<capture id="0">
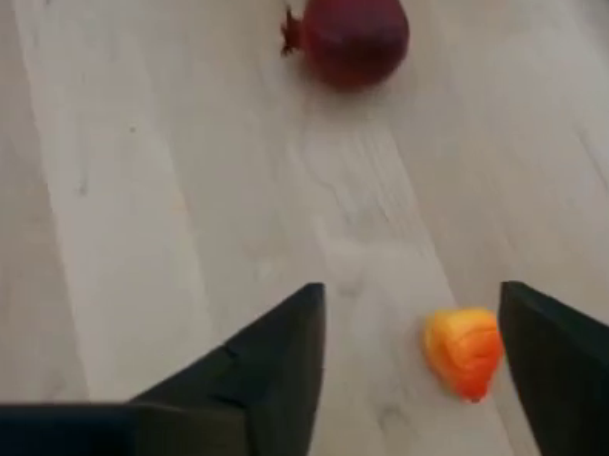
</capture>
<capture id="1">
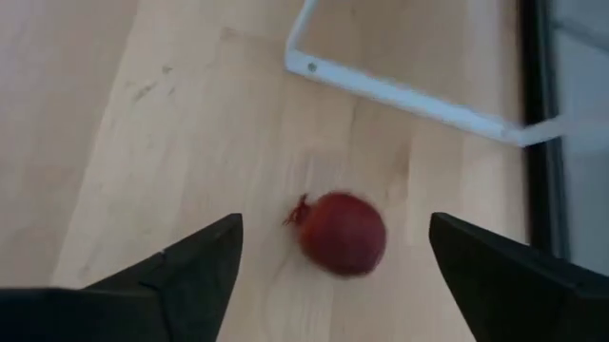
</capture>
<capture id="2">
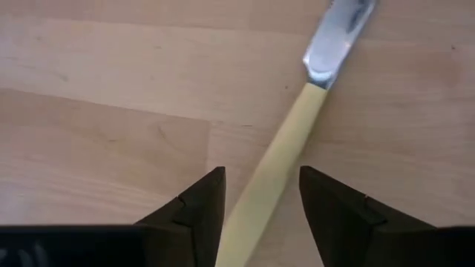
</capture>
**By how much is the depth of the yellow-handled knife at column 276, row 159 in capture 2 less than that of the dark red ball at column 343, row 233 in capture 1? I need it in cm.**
3 centimetres.

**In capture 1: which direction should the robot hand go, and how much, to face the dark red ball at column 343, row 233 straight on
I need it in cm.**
1 centimetre to the right / 2 centimetres down.

